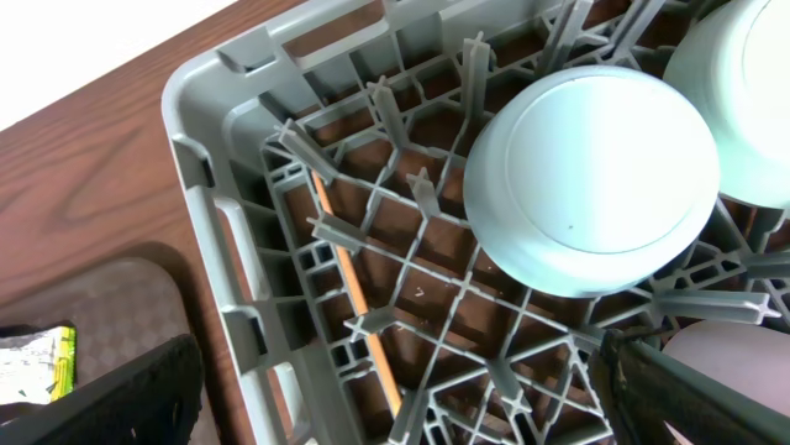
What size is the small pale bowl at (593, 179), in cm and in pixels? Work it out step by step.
Actual size ≈ 9.8 cm
Edges: (517, 95), (662, 265)
Size in pixels = √((662 − 517)² + (265 − 95)²) = 223 px
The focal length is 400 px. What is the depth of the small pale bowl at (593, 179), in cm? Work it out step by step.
Depth = focal length × actual size ÷ size in pixels = 400 × 9.8 ÷ 223 = 17.6 cm
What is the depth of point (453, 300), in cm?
26.8
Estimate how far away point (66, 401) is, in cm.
6.7
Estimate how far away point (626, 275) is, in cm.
17.1
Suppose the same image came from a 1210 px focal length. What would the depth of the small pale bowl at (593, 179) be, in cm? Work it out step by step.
Depth = focal length × actual size ÷ size in pixels = 1210 × 9.8 ÷ 223 = 53.2 cm
